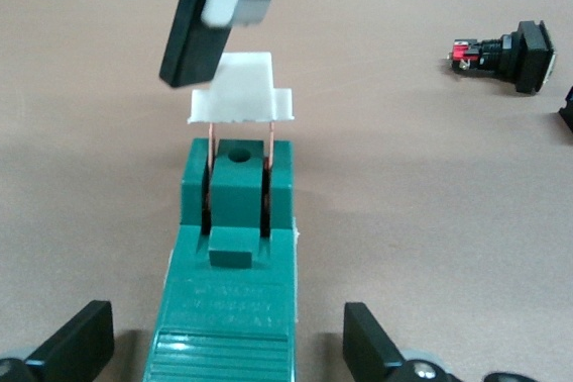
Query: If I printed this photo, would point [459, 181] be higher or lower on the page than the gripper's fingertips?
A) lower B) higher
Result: B
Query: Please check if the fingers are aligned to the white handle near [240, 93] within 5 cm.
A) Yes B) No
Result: B
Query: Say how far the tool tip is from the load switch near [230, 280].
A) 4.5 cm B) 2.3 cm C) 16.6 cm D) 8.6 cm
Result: A
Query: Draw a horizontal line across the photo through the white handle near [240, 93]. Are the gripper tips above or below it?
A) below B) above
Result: A
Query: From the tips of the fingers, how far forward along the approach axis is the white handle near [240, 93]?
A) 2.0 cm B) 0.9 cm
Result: B
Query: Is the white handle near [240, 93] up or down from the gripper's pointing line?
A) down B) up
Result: B
